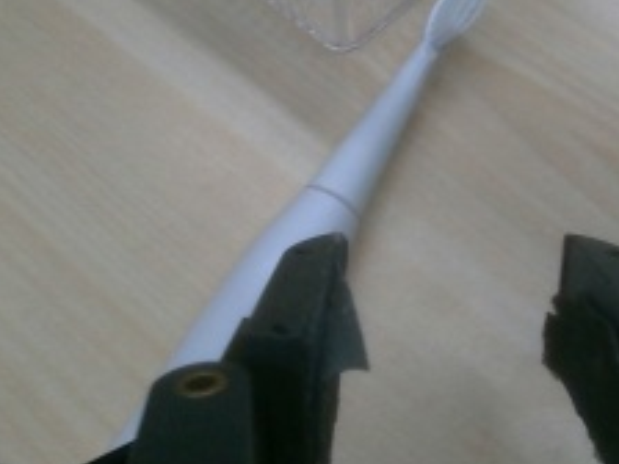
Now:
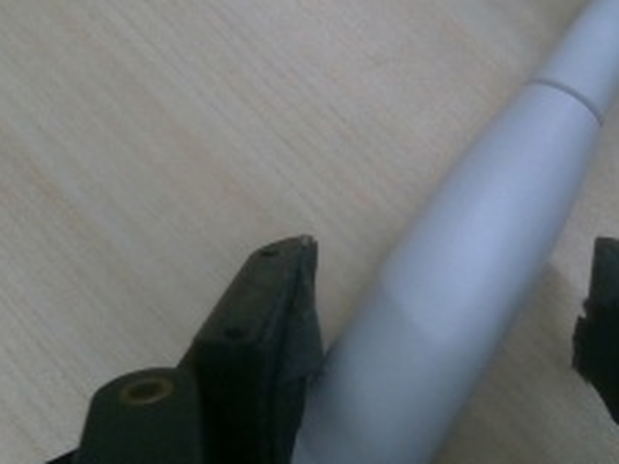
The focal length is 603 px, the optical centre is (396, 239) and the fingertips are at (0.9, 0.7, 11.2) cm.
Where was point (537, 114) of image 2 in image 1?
[305, 210]
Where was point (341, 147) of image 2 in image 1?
[176, 252]
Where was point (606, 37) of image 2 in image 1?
[357, 151]
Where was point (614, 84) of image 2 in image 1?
[365, 185]
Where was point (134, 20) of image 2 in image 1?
[20, 175]
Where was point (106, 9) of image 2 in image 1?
out of view
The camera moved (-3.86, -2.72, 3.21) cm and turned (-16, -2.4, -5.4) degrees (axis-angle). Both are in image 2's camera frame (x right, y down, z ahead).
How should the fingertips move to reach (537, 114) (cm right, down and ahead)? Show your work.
Match in image 1: (305, 210)
Lens distortion: small
Corrected for the turn = (305, 210) rotated by (16, 2.4, 5.4) degrees = (338, 27)
Parallax in x = 338 - 537 = -199 px
Pixels from centre = 338 - 396 = -58 px
Depth = (focal length · move right - pixels from centre · move ahead) / parallax = (603 · (-3.86) - (-58) · 3.21) / (-199) = (-2327.58 - (-186.18)) / (-199) = -2141.4 / (-199) = 10.8 cm
Right of the camera = (x - centre x) · depth / focal length = (537 - 396) · 10.8 / 603 = 2.5 cm
Down from the camera = (y - centre y) · depth / focal length = (114 - 239) · 10.8 / 603 = -2.2 cm
Offset = (right, down, depth) - fingertips = (2.5, -2.2, 10.8) - (0.9, 0.7, 11.2) = (1.6, -2.9, -0.4) cm
Between the fingers? no
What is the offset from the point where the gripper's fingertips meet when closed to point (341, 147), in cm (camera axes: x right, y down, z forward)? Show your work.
Match in image 1: (176, 252)
Lens distortion: small
Corrected for the turn = (176, 252) rotated by (16, 2.4, 5.4) degrees = (204, 61)
Parallax in x = 204 - 341 = -137 px
Pixels from centre = 204 - 396 = -192 px
Depth = (focal length · move right - pixels from centre · move ahead) / parallax = (603 · (-3.86) - (-192) · 3.21) / (-137) = (-2327.58 - (-616.32)) / (-137) = -1711.26 / (-137) = 12.5 cm
Right of the camera = (x - centre x) · depth / focal length = (341 - 396) · 12.5 / 603 = -1.1 cm
Down from the camera = (y - centre y) · depth / focal length = (147 - 239) · 12.5 / 603 = -1.9 cm
Offset = (right, down, depth) - fingertips = (-1.1, -1.9, 12.5) - (0.9, 0.7, 11.2) = (-2.0, -2.6, 1.3) cm
Between the fingers? no
